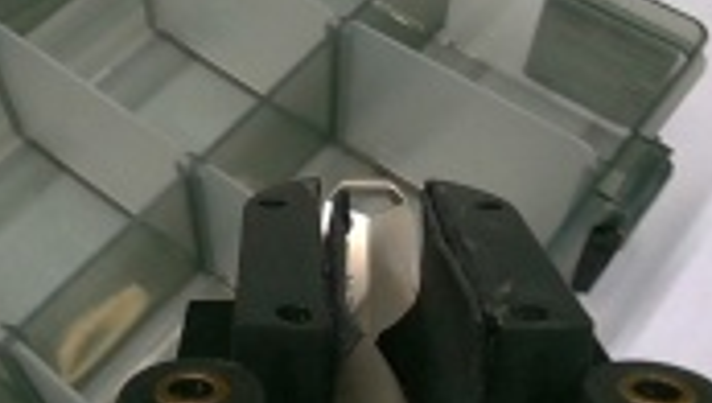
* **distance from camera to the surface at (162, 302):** 19.5 cm
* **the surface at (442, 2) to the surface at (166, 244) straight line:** 10.1 cm
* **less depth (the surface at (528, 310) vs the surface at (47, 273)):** The surface at (528, 310)
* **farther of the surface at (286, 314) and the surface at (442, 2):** The surface at (442, 2)
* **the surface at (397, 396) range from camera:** 9.1 cm
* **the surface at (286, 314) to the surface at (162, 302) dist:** 12.1 cm
